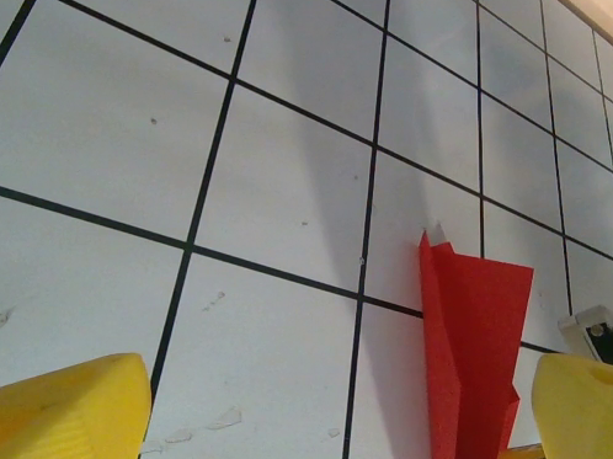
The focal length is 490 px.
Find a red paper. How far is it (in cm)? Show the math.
Location: (475, 299)
Edges: (426, 364), (515, 359)
Apparent size = √((515 − 426)² + (364 − 359)²) = 89 px
Physical size ≈ 4.9 cm
Depth = focal length × physical size / apparent size = 490 × 4.9 / 89 = 27.0 cm
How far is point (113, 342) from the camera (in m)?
0.20
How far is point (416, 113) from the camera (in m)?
0.35
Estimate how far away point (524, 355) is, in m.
0.33
